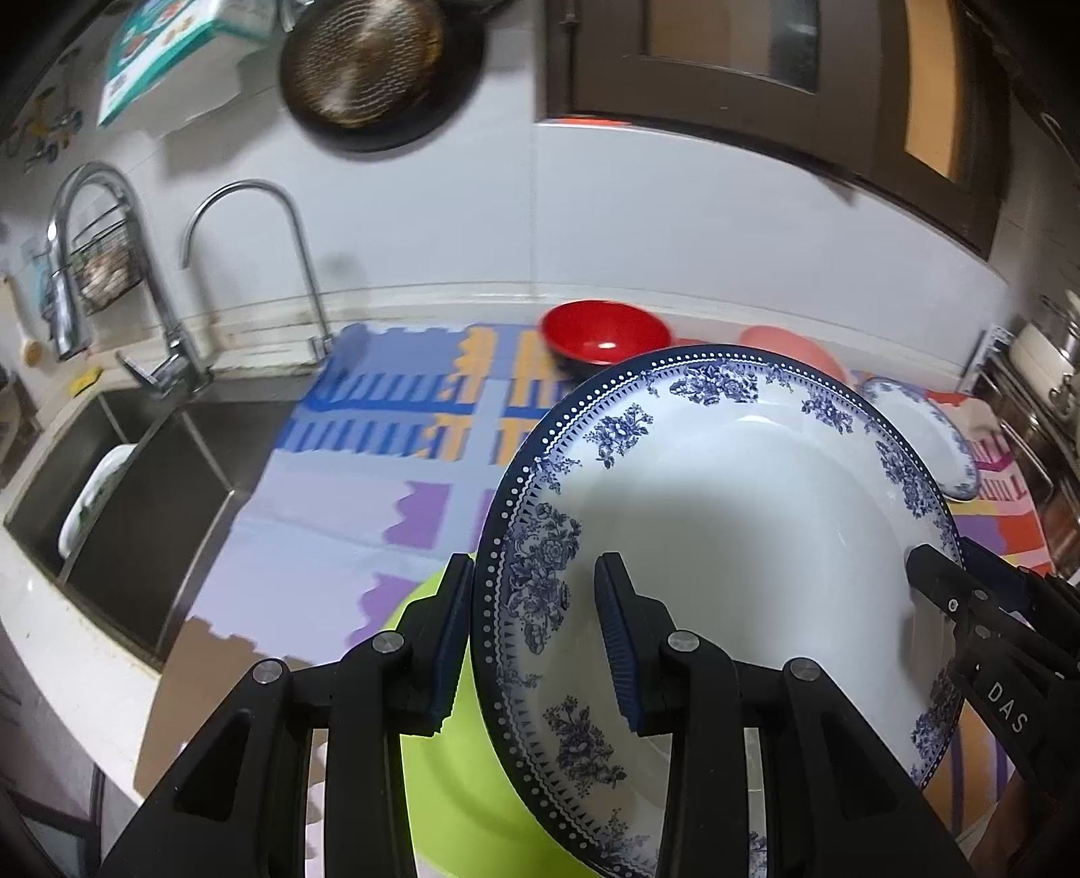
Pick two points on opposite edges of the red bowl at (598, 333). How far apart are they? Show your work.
Physical size ~ 12.1 cm
Edges: (540, 328), (673, 339)
Size in pixels = sqrt((673 - 540)**2 + (339 - 328)**2) = 133 px
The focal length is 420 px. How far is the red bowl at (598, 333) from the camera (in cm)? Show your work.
Distance = focal length * physical size / size in pixels = 420 * 12.1 / 133 = 38.2 cm
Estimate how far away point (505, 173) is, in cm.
34.7
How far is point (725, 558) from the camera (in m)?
0.13
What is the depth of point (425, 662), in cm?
7.3
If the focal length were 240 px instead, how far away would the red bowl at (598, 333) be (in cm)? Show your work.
Distance = focal length * physical size / size in pixels = 240 * 12.1 / 133 = 21.8 cm
